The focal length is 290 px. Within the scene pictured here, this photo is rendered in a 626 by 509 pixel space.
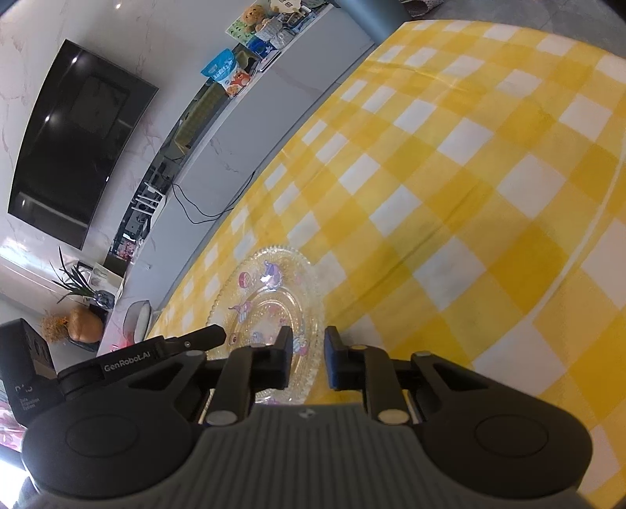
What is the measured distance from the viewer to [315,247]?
0.695 ft

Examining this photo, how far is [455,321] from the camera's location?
119 millimetres

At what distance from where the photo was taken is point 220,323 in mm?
257

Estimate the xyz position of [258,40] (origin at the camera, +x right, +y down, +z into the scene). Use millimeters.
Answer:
(-252, -1165, 1197)

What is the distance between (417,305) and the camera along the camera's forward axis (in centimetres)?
13.7

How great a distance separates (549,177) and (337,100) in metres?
0.24

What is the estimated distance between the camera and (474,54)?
0.16 m

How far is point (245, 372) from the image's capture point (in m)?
0.08

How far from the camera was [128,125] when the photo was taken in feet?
4.10

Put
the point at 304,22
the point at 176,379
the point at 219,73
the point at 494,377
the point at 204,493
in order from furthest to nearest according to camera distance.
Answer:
the point at 219,73 → the point at 304,22 → the point at 494,377 → the point at 176,379 → the point at 204,493

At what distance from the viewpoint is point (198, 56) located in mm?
1193

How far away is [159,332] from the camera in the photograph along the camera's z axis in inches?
16.50

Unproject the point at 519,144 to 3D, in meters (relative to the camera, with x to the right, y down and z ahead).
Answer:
(0.115, -0.065, 0.119)

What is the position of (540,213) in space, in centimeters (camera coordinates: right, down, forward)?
(10.7, -2.3, 10.3)

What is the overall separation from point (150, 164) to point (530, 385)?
6.123 feet

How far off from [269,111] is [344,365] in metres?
1.44

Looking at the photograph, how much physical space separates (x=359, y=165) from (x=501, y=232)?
125mm

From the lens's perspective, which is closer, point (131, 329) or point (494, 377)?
point (494, 377)

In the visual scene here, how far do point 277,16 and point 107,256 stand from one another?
74.98 inches

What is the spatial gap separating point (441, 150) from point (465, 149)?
0.055ft

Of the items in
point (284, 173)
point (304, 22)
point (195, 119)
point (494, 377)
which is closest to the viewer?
point (494, 377)

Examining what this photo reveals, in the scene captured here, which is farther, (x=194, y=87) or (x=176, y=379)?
(x=194, y=87)

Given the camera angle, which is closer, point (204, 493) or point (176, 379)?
point (204, 493)
